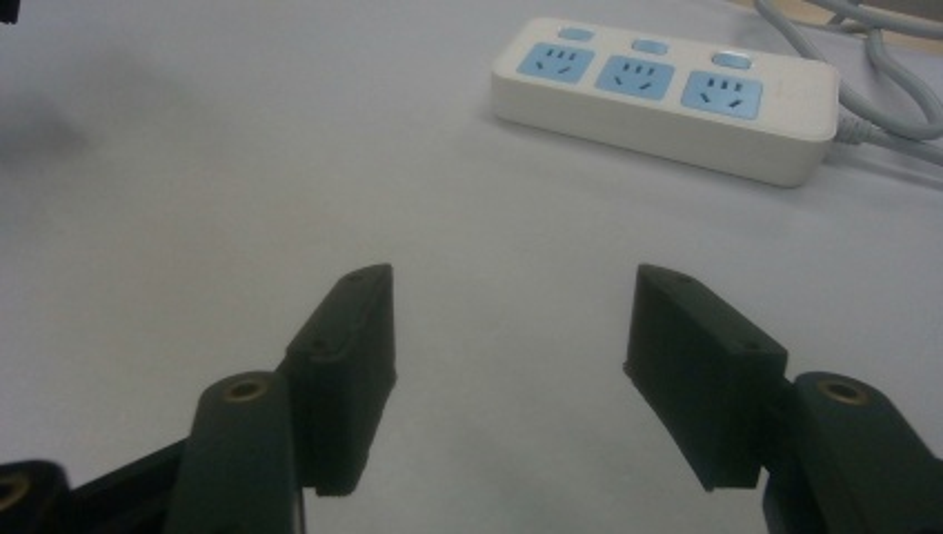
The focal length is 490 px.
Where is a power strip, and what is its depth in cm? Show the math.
Position in the image: (668, 94)
Edge pixels: (491, 72), (836, 129)
Size in pixels = sqrt((836 - 491)^2 + (129 - 72)^2) = 350 px
Physical size: about 16.2 cm
Distance = focal length * physical size / size in pixels = 490 * 16.2 / 350 = 22.7 cm
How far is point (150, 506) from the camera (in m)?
0.061
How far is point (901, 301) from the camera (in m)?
0.192
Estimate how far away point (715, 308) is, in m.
0.080
